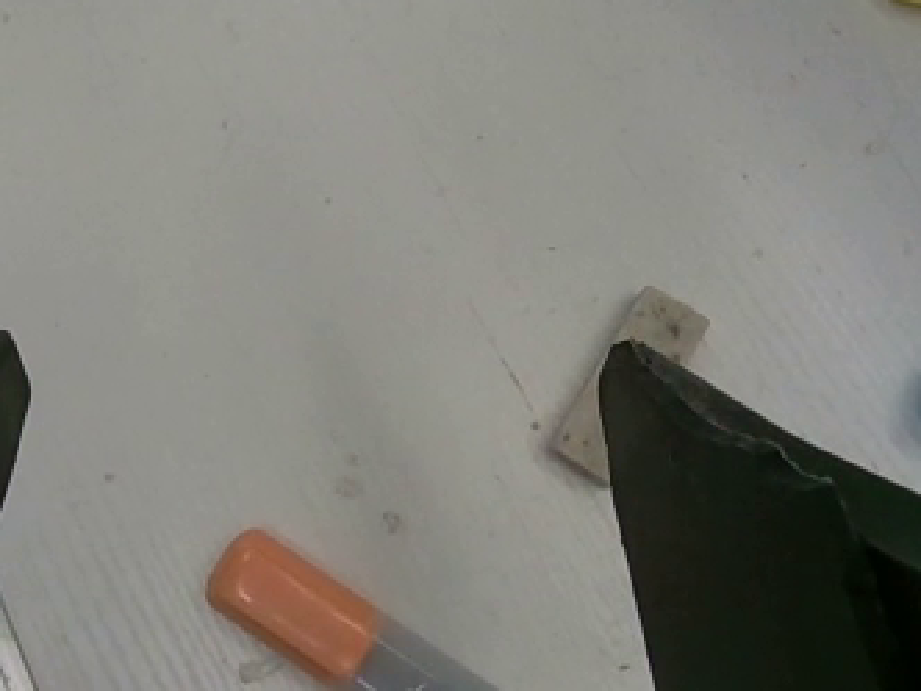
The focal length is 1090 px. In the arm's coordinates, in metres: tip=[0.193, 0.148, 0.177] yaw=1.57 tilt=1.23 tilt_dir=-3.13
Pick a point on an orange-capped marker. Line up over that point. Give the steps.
Orange-capped marker: at (411, 689)
Spot straight below the gripper: (359, 502)
Gap right in the picture ≈ 0.014 m
Gap up in the picture ≈ -0.048 m
Picture right, in the arm's axes = (cos(yaw), sin(yaw)) = (cos(1.57), sin(1.57)) = (0.001, 1.000)
Picture up, in the arm's axes = (-sin(yaw), cos(yaw)) = (-1.000, 0.001)
Move = gap right · picture right + gap up · picture up = 0.014 · (0.001, 1.000) + (-0.048) · (-1.000, 0.001) = (0.048, 0.014) m
Target = tip + move = (0.193, 0.148) + (0.048, 0.014) = (0.241, 0.162) m
Length of the move = √(0.048² + 0.014²) = 0.050 m
Lined up before moving (within 0.02 m)? 0.050 ≥ 0.02, so no
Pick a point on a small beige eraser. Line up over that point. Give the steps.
Small beige eraser: at (664, 323)
Spot straight below the gripper: (359, 502)
Gap right in the picture ≈ 0.085 m
Gap up in the picture ≈ 0.048 m
Picture right, in the arm's axes = (cos(yaw), sin(yaw)) = (cos(1.57), sin(1.57)) = (0.001, 1.000)
Picture up, in the arm's axes = (-sin(yaw), cos(yaw)) = (-1.000, 0.001)
Move = gap right · picture right + gap up · picture up = 0.085 · (0.001, 1.000) + 0.048 · (-1.000, 0.001) = (-0.048, 0.085) m
Target = tip + move = (0.193, 0.148) + (-0.048, 0.085) = (0.145, 0.233) m
Length of the move = √((-0.048)² + 0.085²) = 0.098 m
Lined up before moving (within 0.02 m)? 0.098 ≥ 0.02, so no
